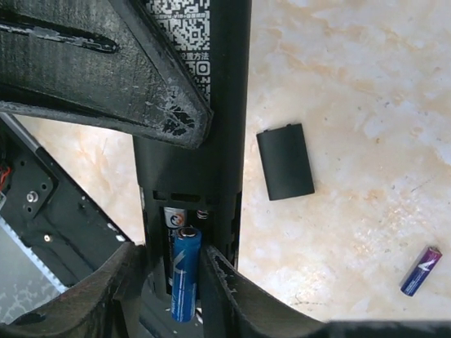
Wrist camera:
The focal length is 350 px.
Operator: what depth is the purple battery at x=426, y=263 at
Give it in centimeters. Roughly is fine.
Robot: Maybe 28 centimetres.
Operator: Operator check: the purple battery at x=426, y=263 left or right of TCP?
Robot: Pretty sure it's right.
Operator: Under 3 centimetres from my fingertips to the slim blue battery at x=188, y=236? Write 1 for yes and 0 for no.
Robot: 1
